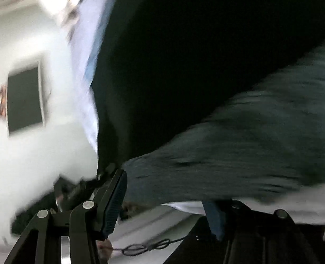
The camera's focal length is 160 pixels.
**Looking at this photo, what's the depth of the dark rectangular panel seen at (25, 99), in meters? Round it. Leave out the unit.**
1.16

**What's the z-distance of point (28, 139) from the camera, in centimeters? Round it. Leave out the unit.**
113

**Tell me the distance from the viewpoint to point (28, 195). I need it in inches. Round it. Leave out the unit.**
40

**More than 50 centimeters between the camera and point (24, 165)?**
Yes

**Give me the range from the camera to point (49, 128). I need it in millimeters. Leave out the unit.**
1265

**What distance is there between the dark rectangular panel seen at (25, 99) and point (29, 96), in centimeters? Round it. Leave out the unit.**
6

